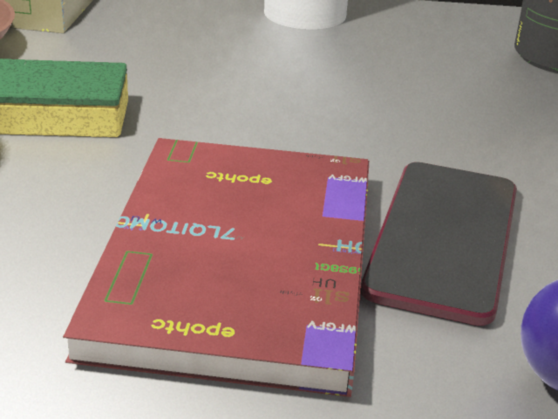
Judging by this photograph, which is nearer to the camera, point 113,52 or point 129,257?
point 129,257

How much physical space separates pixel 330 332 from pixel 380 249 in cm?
9.1

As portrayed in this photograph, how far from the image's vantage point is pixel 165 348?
439mm

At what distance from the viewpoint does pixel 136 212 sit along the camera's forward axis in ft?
1.76

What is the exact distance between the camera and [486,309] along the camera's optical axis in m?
0.49

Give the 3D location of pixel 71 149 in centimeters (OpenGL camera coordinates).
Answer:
(-13.9, 4.0, -62.6)

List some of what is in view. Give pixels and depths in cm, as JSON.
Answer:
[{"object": "book", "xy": [232, 270], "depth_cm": 49.4}]

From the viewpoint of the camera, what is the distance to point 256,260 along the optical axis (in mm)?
502

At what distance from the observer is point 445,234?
0.55 metres

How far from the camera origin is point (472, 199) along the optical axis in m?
0.58

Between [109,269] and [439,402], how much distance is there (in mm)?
181

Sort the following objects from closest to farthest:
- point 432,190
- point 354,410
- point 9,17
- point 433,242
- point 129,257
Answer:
point 354,410, point 129,257, point 433,242, point 432,190, point 9,17

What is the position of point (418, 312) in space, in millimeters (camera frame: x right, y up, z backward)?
(74, -54, -496)

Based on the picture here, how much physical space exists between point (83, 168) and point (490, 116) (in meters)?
0.30

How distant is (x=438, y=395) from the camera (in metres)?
0.45

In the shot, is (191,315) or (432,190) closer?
(191,315)

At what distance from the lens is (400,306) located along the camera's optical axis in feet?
1.63

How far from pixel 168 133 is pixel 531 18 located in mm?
321
